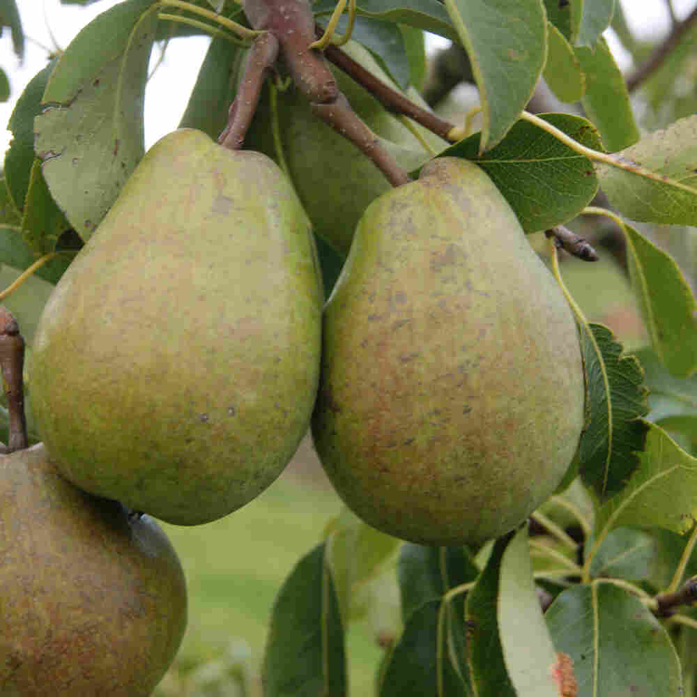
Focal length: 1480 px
Between the green pear at (x=185, y=338) and the pear stem at (x=386, y=92), the object deeper in the scene is the pear stem.
Measured from the camera, the small leaf at (x=608, y=406) is thirty-nine centimetres away.
Of the surface at (x=349, y=564) and the surface at (x=536, y=407), nearest the camera position is the surface at (x=536, y=407).
The 3D distance between the small leaf at (x=608, y=406) and the green pear at (x=185, y=338) comes to twelve centimetres.
The photo places the surface at (x=354, y=357) at a depth of thirty-five centimetres.
